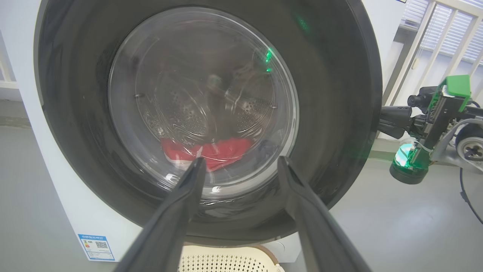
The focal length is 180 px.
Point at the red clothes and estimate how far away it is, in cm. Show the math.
Location: (215, 149)
Opposite edges: (166, 155), (244, 154)
Span in the image = √((244 − 166)² + (155 − 154)²) = 78 px
Actual span ≈ 16.3 cm
Distance = focal length × actual span / span in the image = 180 × 16.3 / 78 = 37.6 cm
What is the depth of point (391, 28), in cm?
27.7
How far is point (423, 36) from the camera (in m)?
1.104
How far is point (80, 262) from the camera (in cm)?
46.0
